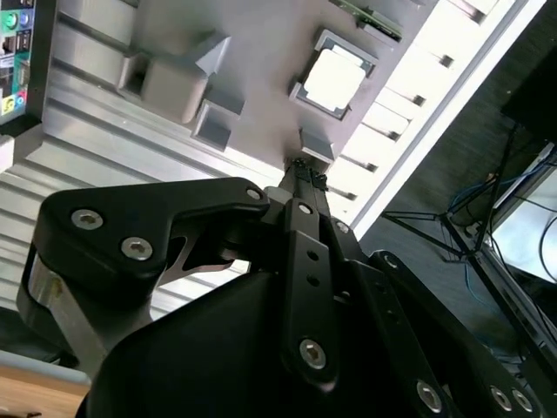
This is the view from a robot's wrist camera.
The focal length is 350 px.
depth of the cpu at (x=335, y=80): 11.7in
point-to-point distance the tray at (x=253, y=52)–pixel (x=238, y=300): 10.7in
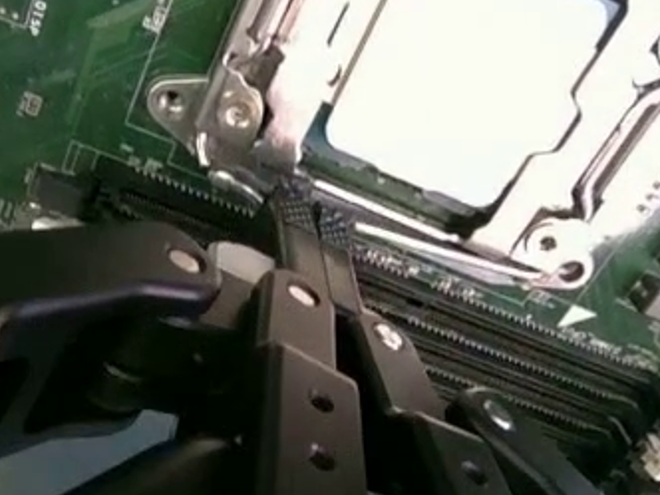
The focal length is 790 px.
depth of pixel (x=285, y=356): 3.8in
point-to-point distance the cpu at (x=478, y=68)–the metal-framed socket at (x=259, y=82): 1.6in
